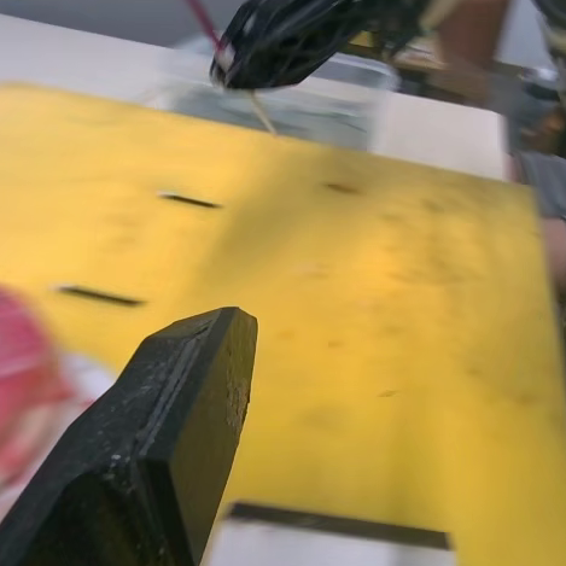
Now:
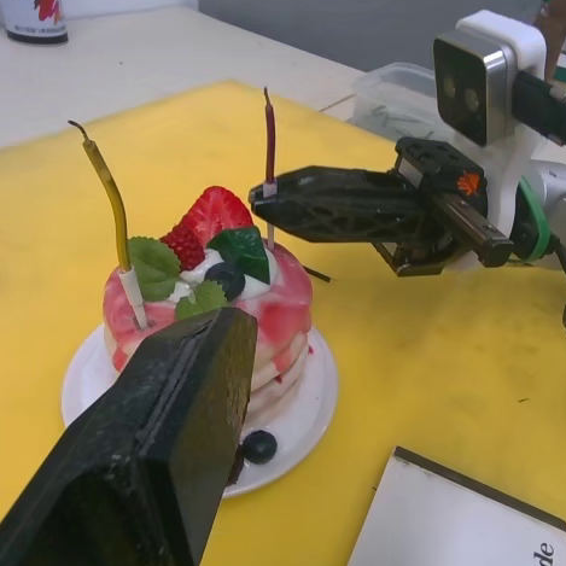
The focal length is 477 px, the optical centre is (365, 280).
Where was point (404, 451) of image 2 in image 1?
[244, 508]
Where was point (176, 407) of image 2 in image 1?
on the gripper
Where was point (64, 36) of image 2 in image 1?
out of view
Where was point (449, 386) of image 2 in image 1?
[298, 401]
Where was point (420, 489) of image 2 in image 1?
[261, 552]
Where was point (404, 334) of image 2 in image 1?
hidden
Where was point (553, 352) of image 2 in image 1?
[419, 328]
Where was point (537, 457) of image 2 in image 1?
[410, 462]
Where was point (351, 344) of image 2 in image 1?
hidden
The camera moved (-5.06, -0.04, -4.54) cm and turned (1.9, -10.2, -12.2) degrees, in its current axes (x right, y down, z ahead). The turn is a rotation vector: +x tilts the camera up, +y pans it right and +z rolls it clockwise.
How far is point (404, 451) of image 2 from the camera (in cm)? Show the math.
In image 1: (244, 508)
Lens distortion: small
Without the rotation = (244, 508) rotated by (-1.9, 10.2, 12.2) degrees = (284, 497)
Shift in x = 284 - 404 = -120 px
Pixels from centre = 284 - 365 = -81 px
Depth = (focal length × move right - pixels from centre × move ahead) / shift = (477 × (-5.06) - (-81) × (-4.54)) / (-120) = (-2413.62 - 367.74) / (-120) = -2781.36 / (-120) = 23.2 cm
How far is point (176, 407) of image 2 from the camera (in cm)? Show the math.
In image 1: it moves with the camera, so can't triangulate
Depth ≈ 6.1 cm
